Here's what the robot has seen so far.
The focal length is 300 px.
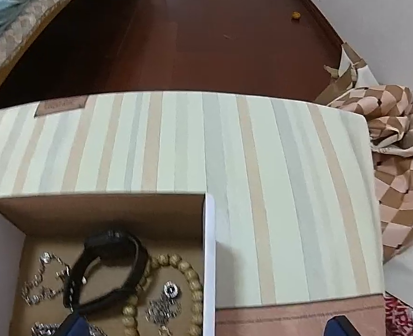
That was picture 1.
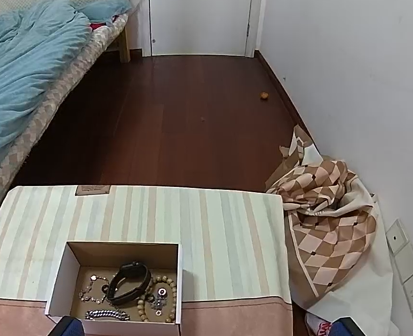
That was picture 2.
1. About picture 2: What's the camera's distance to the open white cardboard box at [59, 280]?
Roughly 0.358 m.
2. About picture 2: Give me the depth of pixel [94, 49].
Roughly 1.365 m.
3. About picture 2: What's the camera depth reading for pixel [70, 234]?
Roughly 0.492 m.
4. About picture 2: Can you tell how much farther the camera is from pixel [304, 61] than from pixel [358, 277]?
Roughly 0.744 m.
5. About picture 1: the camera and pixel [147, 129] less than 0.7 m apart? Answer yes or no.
Yes.
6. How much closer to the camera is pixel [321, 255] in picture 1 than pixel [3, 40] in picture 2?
1.154 m.
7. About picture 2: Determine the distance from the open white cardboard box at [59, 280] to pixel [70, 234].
Roughly 0.145 m.
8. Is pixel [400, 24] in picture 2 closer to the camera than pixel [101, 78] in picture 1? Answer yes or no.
Yes.
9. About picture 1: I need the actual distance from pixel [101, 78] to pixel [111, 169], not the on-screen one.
Roughly 0.978 m.
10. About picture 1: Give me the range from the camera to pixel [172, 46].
Roughly 1.242 m.
